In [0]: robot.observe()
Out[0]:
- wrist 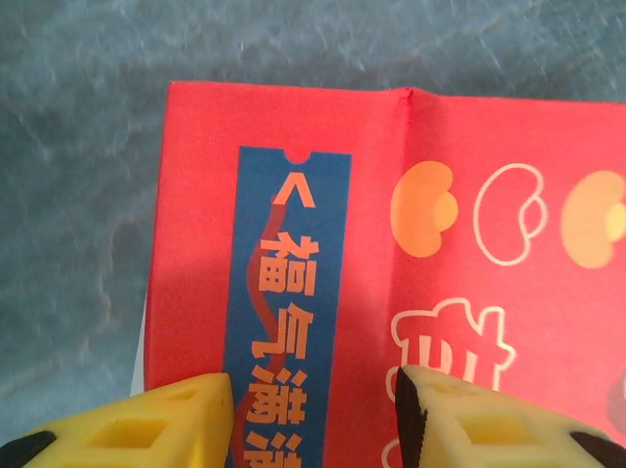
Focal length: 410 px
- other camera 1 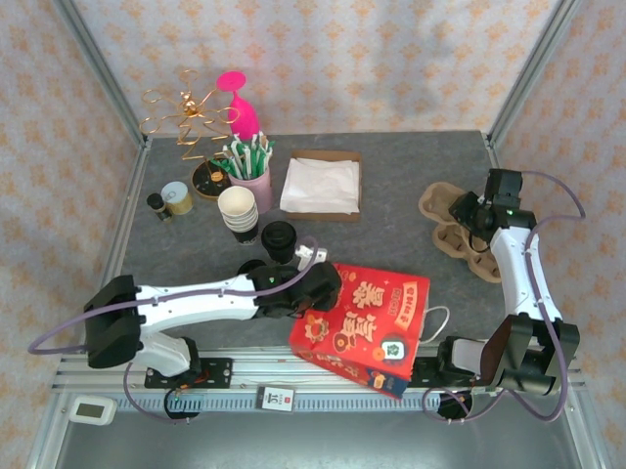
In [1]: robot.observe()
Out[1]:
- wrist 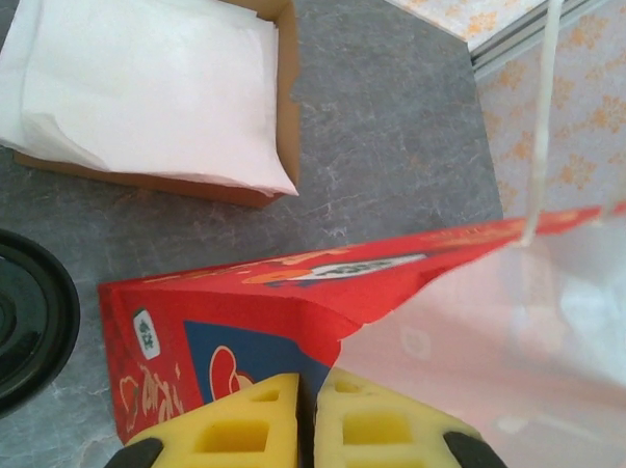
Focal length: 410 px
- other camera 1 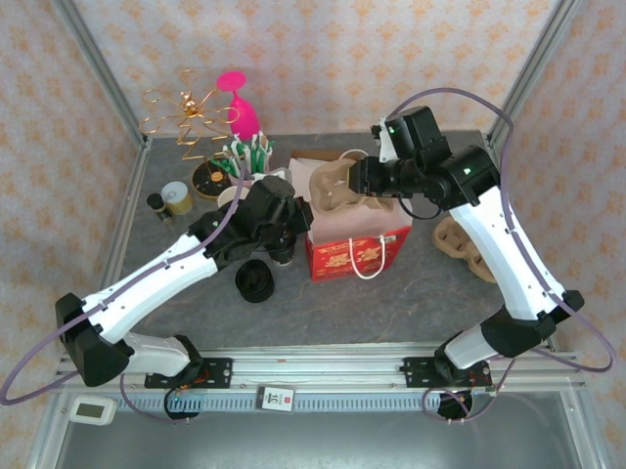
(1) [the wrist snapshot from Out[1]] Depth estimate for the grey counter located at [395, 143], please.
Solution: about 0.552 m
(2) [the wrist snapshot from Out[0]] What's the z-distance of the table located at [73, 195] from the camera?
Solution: about 0.176 m
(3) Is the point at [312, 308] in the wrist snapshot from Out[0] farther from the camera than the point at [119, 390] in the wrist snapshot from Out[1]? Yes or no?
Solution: no
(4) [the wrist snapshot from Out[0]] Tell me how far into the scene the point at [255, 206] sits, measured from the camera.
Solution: about 0.094 m
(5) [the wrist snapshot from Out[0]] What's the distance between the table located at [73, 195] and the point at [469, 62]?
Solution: about 0.224 m
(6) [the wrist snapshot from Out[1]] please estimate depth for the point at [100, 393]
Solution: about 0.289 m
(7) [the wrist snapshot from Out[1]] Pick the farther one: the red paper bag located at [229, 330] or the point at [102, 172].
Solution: the point at [102, 172]
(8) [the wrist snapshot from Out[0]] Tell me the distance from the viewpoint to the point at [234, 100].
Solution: about 0.094 m
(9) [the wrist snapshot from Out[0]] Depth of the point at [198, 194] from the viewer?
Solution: about 0.093 m
